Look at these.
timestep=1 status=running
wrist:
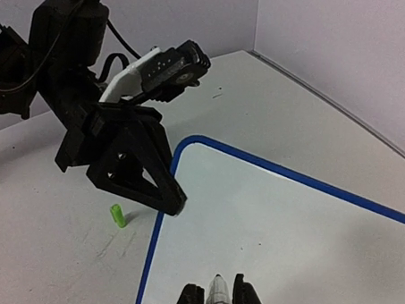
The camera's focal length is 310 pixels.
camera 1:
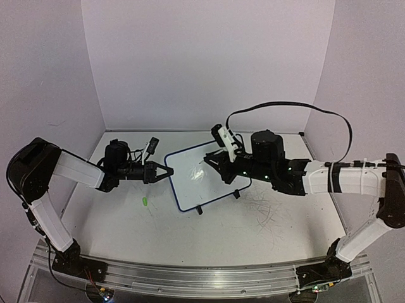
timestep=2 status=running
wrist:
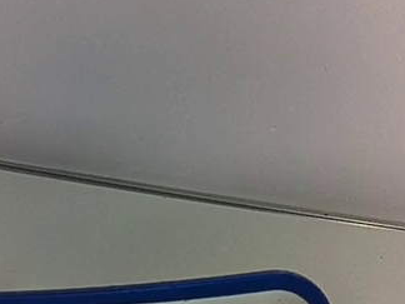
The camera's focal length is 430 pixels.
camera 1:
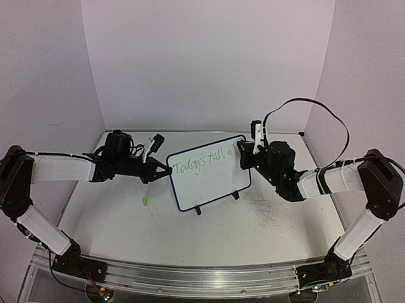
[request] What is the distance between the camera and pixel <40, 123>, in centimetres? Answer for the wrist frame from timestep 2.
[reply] Around 66.4 centimetres.
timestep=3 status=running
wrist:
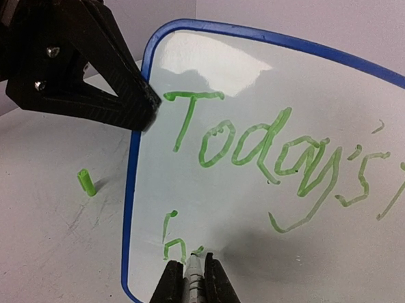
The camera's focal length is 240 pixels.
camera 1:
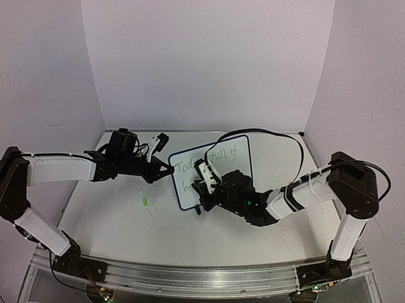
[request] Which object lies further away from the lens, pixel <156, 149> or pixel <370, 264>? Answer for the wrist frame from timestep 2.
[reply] Pixel <156, 149> is further away.
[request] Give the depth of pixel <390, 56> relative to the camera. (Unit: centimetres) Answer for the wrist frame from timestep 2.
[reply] About 42.4 centimetres from the camera.
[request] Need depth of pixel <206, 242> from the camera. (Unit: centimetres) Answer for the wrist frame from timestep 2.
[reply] Looks like 47.0 centimetres.
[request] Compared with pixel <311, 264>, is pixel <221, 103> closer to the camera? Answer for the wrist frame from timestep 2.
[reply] No
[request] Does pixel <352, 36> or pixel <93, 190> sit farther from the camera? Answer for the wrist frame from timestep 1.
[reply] That would be pixel <352, 36>.
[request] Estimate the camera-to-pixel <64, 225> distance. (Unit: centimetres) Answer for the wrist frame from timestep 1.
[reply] Around 39.5 centimetres.
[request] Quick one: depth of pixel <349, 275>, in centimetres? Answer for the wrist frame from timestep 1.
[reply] About 18.4 centimetres from the camera.
